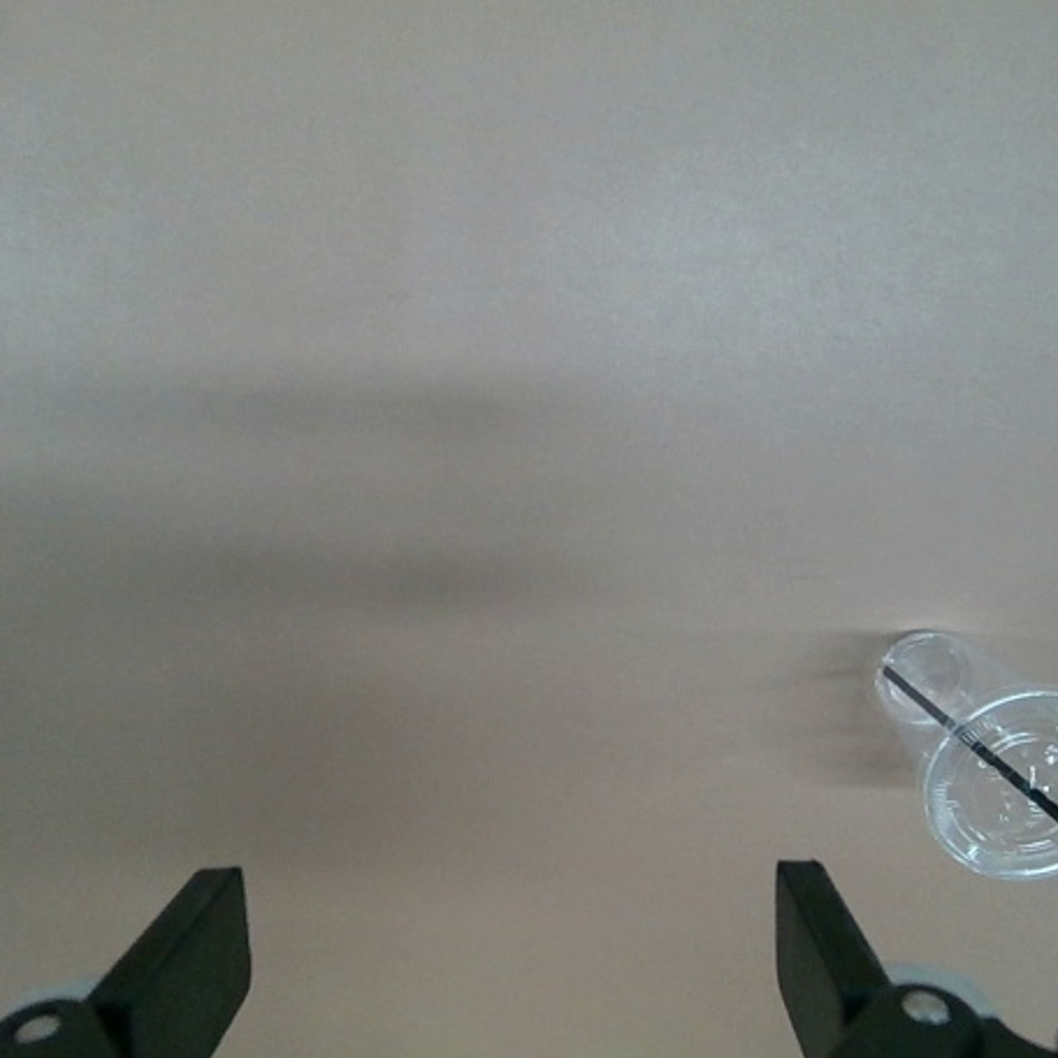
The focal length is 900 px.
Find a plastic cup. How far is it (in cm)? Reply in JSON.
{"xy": [1054, 734], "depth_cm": 41.2}
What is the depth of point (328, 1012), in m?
0.629
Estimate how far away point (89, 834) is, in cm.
59.9
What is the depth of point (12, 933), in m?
0.620
